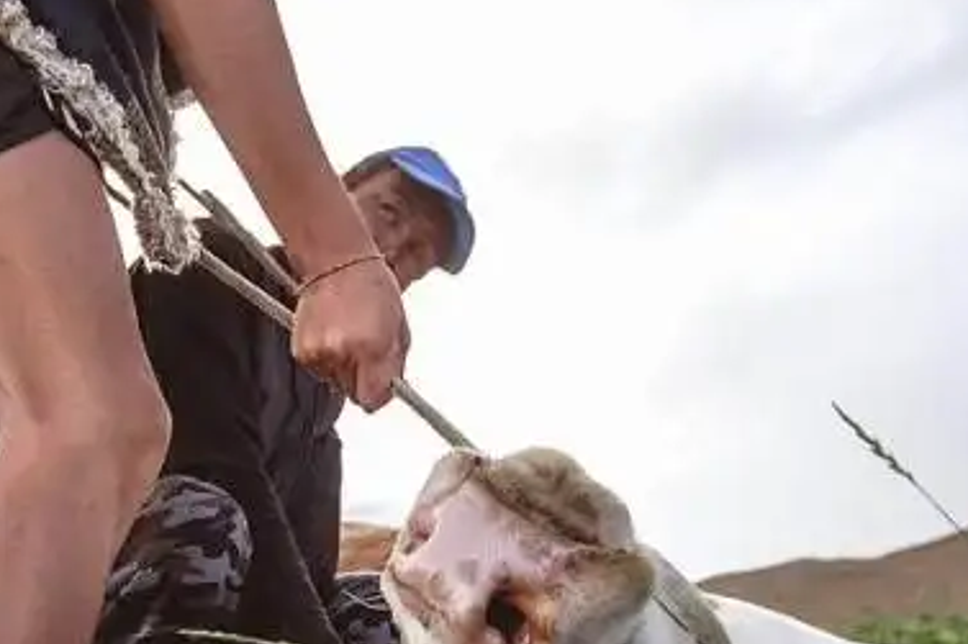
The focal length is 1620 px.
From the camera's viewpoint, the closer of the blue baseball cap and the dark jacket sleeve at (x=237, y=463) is the dark jacket sleeve.
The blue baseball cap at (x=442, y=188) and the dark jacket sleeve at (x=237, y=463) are 0.70 m apart.
